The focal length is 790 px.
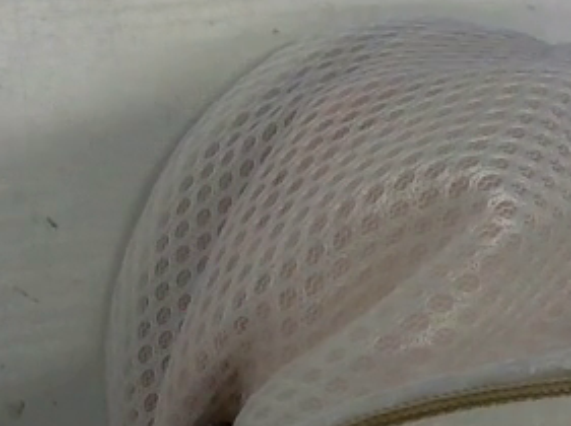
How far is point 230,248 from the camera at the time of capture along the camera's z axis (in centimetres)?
15.2

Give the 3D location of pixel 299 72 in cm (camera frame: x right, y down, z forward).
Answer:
(0.3, -3.1, 17.9)

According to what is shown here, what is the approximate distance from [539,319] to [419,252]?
0.02 metres

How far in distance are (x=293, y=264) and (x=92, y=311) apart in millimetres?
55

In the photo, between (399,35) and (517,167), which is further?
(399,35)

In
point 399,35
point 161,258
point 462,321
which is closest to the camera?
point 462,321

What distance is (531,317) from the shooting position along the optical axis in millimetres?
128

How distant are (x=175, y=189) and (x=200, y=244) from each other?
0.049 ft

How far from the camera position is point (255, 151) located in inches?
6.52

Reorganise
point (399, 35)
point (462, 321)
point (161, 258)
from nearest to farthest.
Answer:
point (462, 321) < point (161, 258) < point (399, 35)

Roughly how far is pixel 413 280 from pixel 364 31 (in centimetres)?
8.4

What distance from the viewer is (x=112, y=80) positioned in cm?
17.0

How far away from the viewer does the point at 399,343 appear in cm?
12.3

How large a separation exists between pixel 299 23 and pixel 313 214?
64mm

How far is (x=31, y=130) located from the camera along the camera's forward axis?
163 mm

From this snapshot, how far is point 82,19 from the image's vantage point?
16.6cm

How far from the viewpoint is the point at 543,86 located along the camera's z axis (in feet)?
0.50

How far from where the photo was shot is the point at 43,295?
0.17 metres

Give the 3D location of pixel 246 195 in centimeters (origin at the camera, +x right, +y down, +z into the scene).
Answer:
(-0.8, -0.3, 15.9)

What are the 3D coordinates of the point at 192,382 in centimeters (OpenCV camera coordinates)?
(-1.8, 3.2, 14.7)

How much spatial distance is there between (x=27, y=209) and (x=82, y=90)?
2.7cm
